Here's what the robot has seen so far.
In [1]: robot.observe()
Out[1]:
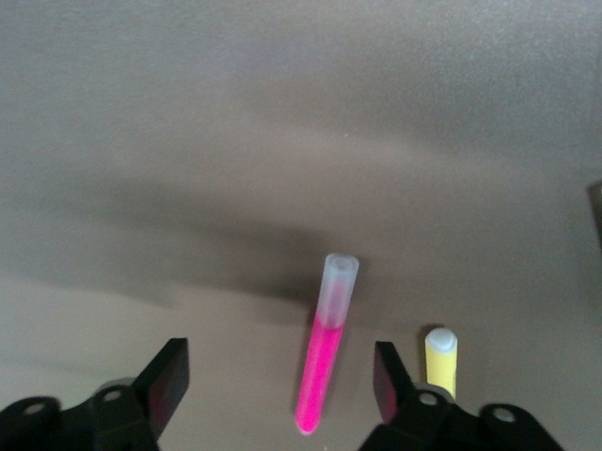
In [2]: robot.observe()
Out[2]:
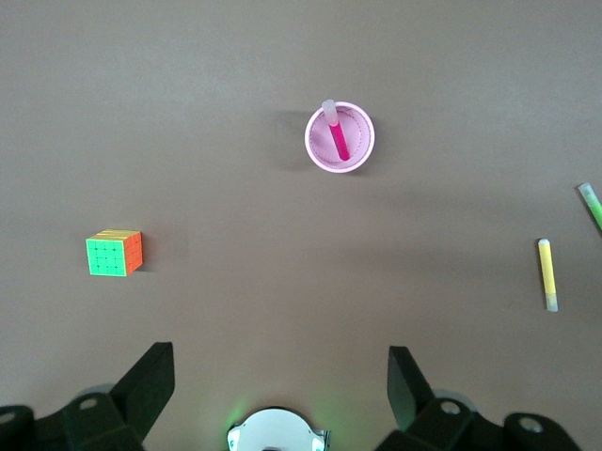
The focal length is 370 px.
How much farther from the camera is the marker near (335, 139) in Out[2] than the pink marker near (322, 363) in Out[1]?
31.3 cm

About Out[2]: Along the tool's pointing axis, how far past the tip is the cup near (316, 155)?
36.2 cm

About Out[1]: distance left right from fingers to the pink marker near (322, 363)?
Right: 2.0 cm

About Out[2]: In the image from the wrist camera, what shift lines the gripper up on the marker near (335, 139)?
Right: 5.5 cm, up: 15.8 cm

